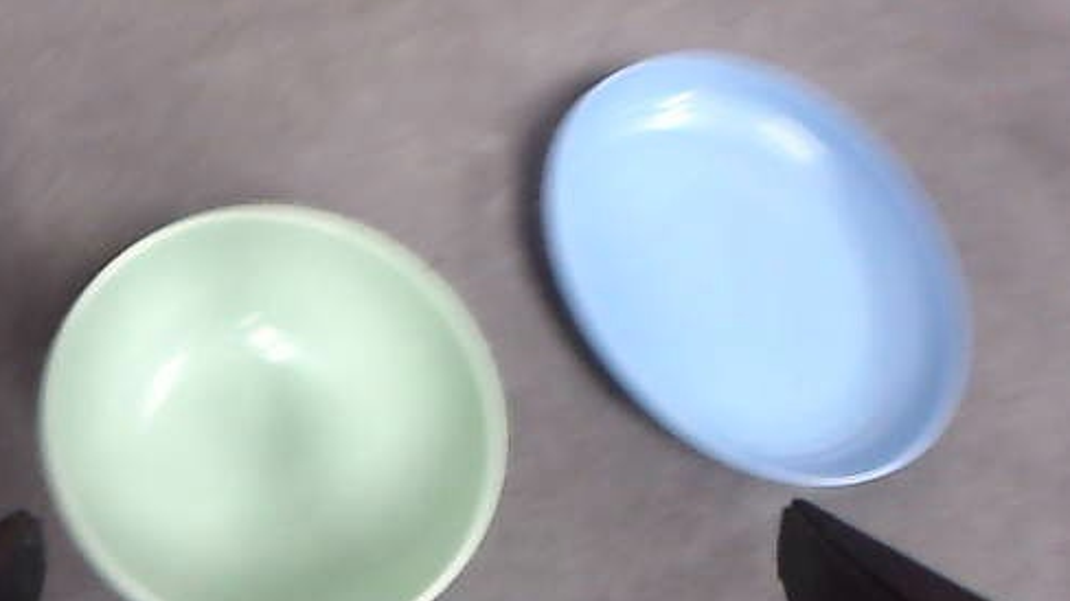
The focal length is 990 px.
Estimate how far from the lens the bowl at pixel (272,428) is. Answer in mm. 343mm
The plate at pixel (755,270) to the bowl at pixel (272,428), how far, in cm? 23.0cm
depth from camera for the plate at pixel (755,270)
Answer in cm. 44.2cm
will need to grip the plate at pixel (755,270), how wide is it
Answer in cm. 20.3cm
